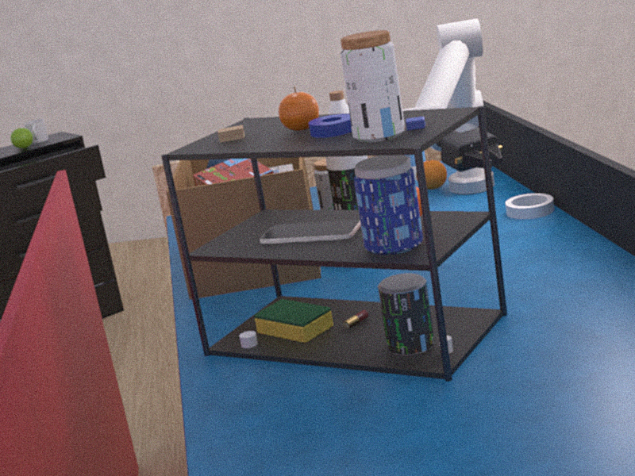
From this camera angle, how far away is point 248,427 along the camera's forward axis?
141.6 centimetres

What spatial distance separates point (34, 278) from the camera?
5.760 feet

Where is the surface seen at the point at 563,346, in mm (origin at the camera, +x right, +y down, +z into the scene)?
(368, 162, 1497)

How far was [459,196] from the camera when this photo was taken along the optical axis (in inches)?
91.16

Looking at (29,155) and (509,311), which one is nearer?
(509,311)

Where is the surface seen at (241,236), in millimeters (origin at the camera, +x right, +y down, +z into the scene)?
(-127, -2, 1675)

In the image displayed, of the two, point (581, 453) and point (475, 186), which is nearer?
point (581, 453)

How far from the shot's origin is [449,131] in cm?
143.9

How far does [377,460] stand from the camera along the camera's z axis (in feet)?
4.18

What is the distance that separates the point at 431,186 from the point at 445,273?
0.55 m

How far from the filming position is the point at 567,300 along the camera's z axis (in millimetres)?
1655

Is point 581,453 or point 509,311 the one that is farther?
point 509,311

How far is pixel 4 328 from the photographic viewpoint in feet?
4.85

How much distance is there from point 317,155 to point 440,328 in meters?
0.30

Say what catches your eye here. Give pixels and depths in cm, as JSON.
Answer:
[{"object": "jar", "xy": [372, 86], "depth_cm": 139.3}]

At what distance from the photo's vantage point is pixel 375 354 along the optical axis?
5.101ft

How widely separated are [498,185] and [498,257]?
77.2 centimetres

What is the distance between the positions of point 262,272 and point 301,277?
0.08 meters
